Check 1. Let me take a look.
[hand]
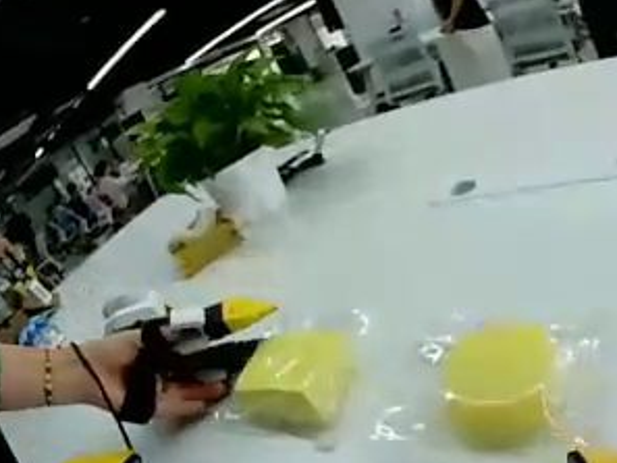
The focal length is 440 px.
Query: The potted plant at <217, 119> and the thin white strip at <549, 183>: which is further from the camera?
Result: The potted plant.
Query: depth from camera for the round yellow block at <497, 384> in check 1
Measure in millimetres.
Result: 232 millimetres.
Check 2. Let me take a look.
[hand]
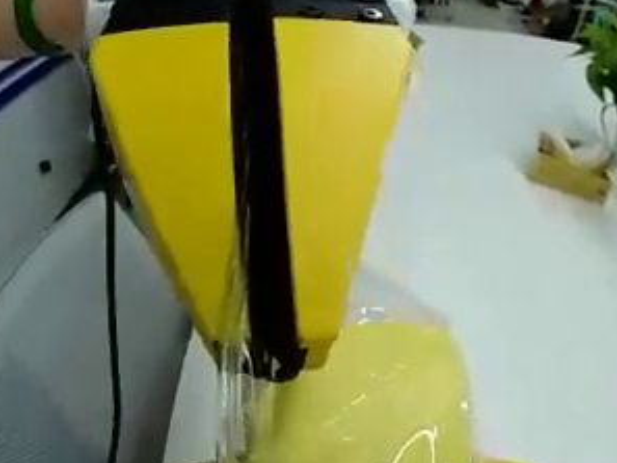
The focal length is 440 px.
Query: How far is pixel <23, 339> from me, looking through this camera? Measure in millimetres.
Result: 286 millimetres.
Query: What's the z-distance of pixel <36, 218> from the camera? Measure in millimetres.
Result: 1734 millimetres.
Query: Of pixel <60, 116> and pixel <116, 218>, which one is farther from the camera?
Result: Pixel <60, 116>.
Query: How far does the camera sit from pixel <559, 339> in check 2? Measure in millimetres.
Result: 392 millimetres.
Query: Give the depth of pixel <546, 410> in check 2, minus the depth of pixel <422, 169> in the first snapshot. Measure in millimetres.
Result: -363 millimetres.
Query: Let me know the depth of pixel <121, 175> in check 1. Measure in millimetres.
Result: 5523 millimetres.
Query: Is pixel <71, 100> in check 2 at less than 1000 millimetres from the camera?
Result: Nope.
